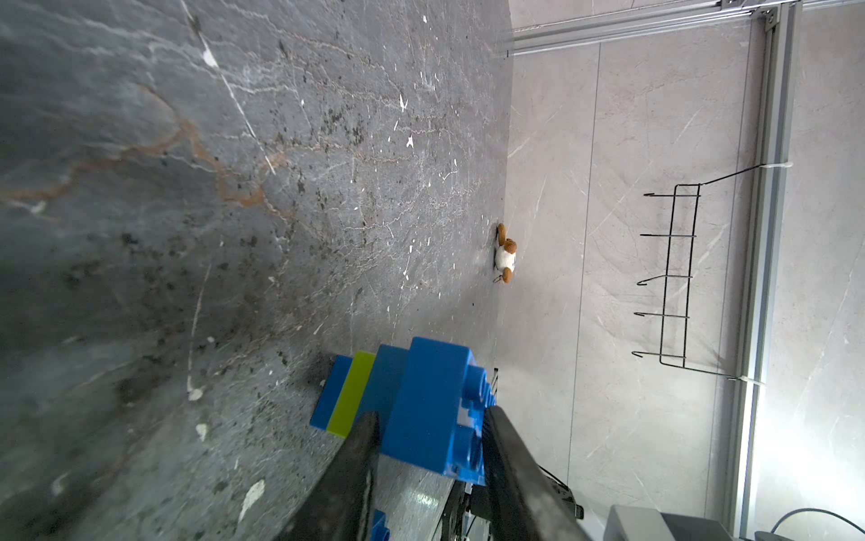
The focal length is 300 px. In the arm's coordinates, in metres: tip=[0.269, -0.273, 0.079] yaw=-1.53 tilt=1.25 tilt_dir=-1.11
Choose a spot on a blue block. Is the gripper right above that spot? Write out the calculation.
Blue block: pixel (331, 391)
Where the gripper would land: (431, 430)
Offset right in the picture: about 0.028 m (as if seen from straight overhead; perspective puts the point's pixel left of the landing spot)
Offset up in the picture: about -0.011 m (as if seen from straight overhead; perspective puts the point's pixel above the landing spot)
Picture right, in the arm's axes = (cos(yaw), sin(yaw)) = (cos(-1.53), sin(-1.53)) = (0.041, -0.999)
Picture up, in the arm's axes = (-sin(yaw), cos(yaw)) = (0.999, 0.041)
Move = offset right * picture right + offset up * picture up = 0.028 * (0.041, -0.999) + (-0.011) * (0.999, 0.041) = (-0.010, -0.028) m
Target = tip + move = (0.269, -0.273) + (-0.010, -0.028) = (0.259, -0.301) m
Length of the move = sqrt((-0.010)^2 + (-0.028)^2) = 0.030 m
Lined up (within 0.02 m)? 0.030 >= 0.02, so no
